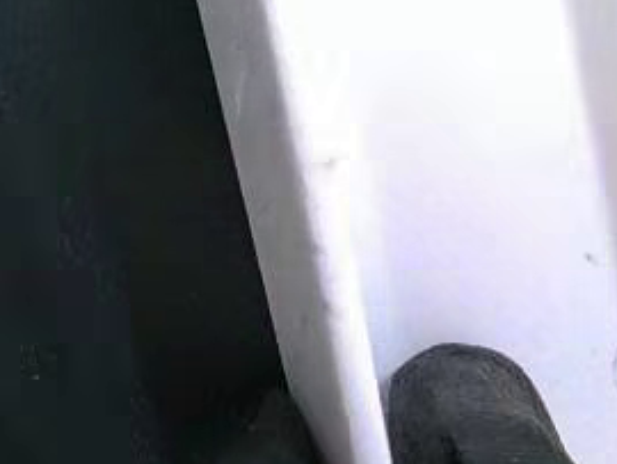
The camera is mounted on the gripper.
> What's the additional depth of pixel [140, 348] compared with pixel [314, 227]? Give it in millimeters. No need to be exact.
I'd say 41mm.
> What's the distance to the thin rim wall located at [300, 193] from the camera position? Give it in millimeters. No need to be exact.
Looks like 71mm.
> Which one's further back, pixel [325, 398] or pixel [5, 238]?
It's pixel [5, 238].
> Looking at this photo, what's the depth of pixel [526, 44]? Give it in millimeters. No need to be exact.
The camera is 124mm from pixel [526, 44].
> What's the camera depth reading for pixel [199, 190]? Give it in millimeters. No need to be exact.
The camera is 113mm from pixel [199, 190].
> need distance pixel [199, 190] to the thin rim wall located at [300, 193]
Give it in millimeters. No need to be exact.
I'd say 44mm.
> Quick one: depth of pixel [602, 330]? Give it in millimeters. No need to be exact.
About 122mm from the camera.
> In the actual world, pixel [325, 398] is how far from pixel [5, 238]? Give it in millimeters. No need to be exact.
Approximately 52mm.
